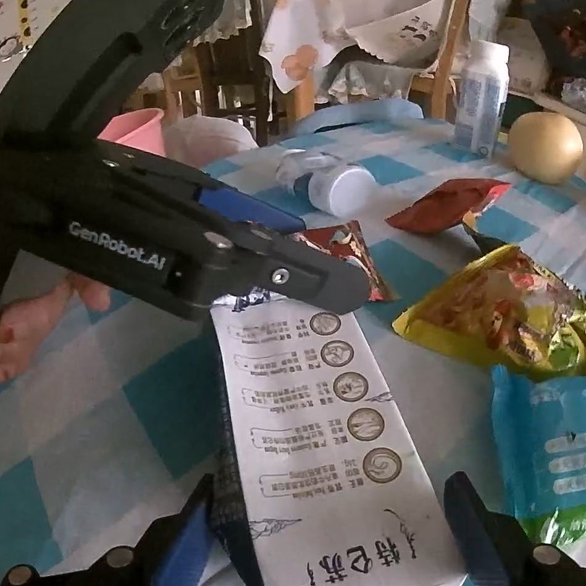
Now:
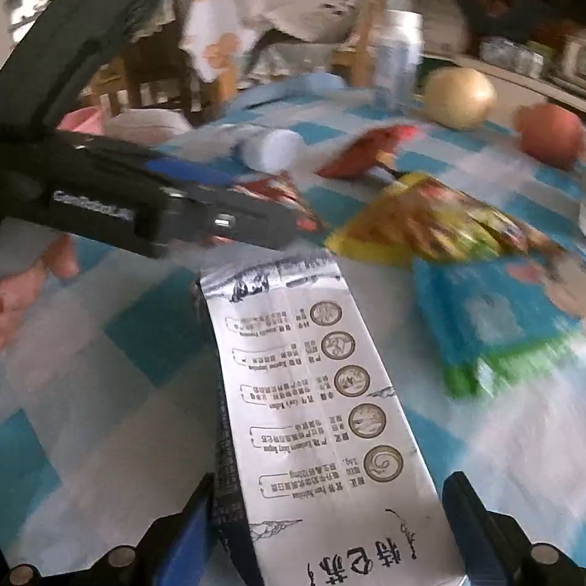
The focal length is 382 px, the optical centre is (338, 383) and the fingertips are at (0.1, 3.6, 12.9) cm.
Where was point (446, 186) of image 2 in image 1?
[535, 266]
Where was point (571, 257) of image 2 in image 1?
out of view
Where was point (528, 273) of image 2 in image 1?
out of view
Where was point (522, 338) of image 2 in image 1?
out of view
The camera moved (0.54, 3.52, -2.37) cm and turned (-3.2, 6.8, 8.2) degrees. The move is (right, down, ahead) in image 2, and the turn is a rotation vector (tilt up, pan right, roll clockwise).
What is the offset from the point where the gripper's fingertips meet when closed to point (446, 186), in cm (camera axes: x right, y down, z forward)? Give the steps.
Match in image 1: (535, 266)
Lens distortion: too large to triangulate
Depth by eye ≈ 18.5 cm
Right of the camera ≈ 5.9 cm
Down from the camera ≈ -10.9 cm
From the fingertips = (right, down, depth) - fingertips = (5.9, -10.9, 18.5) - (0.1, 3.6, 12.9) = (5.8, -14.5, 5.6) cm
Between the fingers? no
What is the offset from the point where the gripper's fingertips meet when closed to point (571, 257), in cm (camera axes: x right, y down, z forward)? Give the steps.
Match in image 1: out of view, so can't triangulate
Depth by eye ≈ 15.6 cm
Right of the camera ≈ 11.5 cm
Down from the camera ≈ -6.2 cm
From the fingertips = (right, down, depth) - fingertips = (11.5, -6.2, 15.6) - (0.1, 3.6, 12.9) = (11.4, -9.8, 2.7) cm
Between the fingers? no
